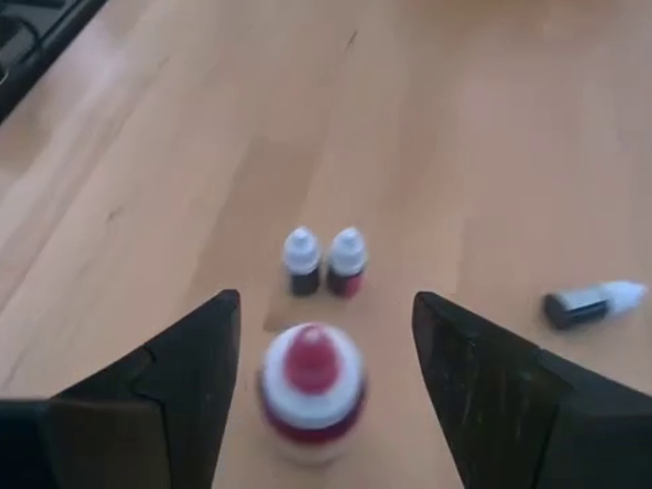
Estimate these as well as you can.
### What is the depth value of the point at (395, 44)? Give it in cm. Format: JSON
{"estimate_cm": 35.4}

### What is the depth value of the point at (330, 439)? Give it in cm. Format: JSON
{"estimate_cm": 15.0}

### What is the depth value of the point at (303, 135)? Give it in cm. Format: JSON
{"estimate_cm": 29.8}

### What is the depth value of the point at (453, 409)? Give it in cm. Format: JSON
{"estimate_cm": 9.0}

